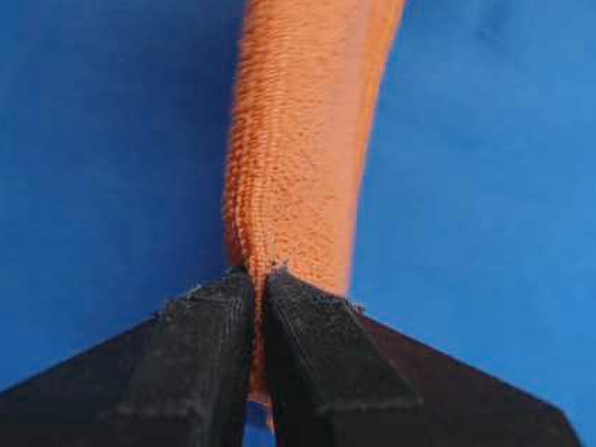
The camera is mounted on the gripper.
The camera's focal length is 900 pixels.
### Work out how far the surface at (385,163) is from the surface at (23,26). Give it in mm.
134 millimeters

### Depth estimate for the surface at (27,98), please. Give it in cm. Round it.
Around 30 centimeters.

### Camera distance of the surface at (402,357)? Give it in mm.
Roughly 100 millimeters from the viewpoint.

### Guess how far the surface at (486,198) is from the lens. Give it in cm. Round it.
It's 31 centimeters away.

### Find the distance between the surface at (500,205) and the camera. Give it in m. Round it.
The camera is 0.31 meters from the surface at (500,205).

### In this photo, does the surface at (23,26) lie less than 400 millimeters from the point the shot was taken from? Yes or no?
yes

